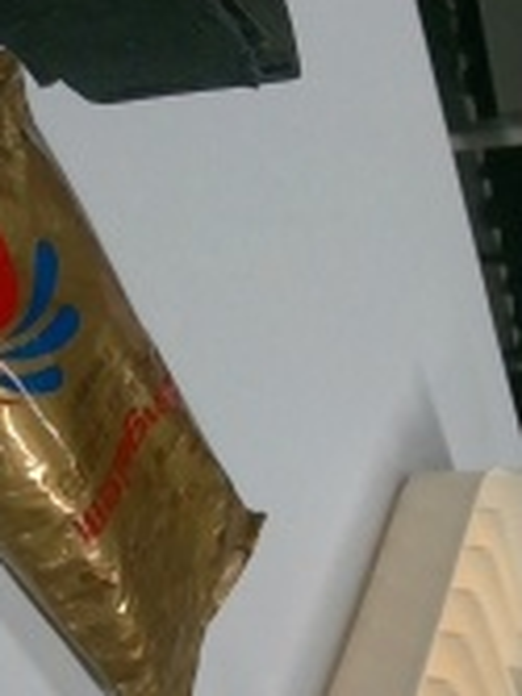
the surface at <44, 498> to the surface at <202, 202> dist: 15 cm.
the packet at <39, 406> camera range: 23 cm.
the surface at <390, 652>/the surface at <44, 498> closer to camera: The surface at <44, 498>.
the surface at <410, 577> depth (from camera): 45 cm.
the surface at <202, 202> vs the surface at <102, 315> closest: The surface at <102, 315>.
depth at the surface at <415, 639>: 42 cm.
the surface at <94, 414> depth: 25 cm.
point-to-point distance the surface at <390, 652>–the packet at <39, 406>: 26 cm.
